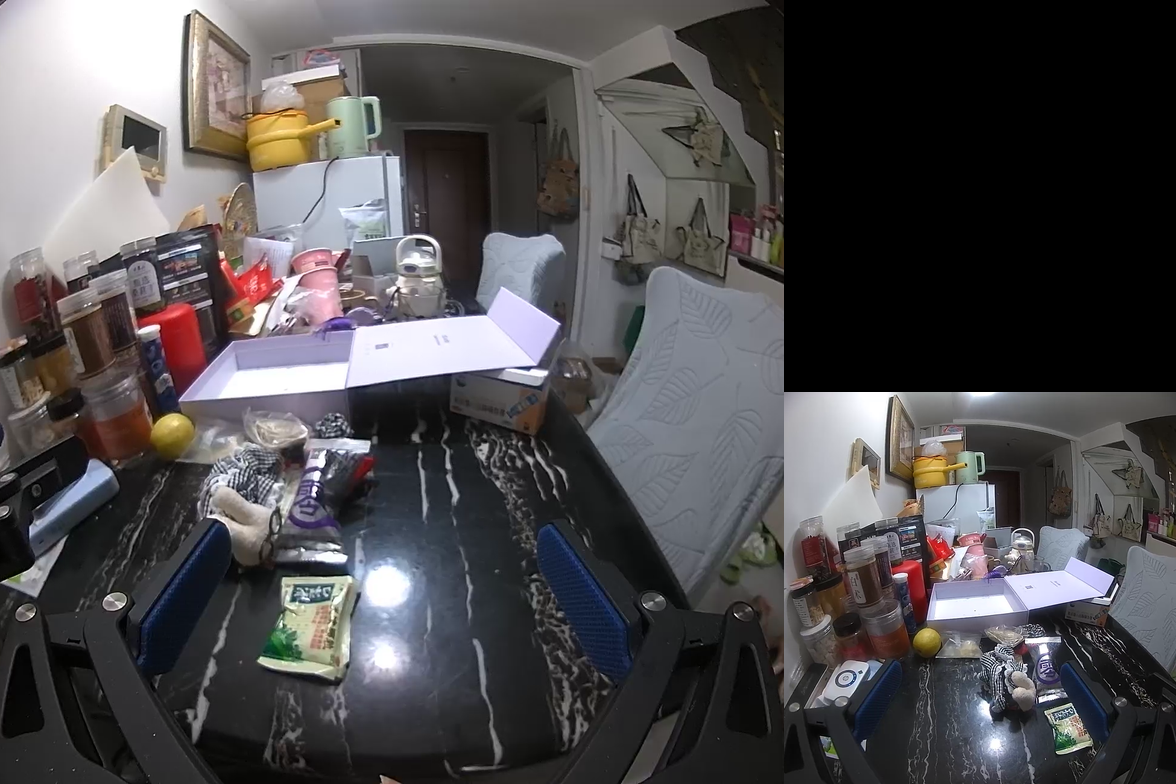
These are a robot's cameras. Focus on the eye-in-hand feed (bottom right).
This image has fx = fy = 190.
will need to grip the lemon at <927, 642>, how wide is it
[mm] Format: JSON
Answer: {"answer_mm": 56}
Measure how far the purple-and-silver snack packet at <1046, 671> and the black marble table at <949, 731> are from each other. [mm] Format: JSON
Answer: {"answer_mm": 172}
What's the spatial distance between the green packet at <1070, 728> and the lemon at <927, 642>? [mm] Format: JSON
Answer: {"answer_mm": 284}
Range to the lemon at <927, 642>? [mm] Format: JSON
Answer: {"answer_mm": 349}
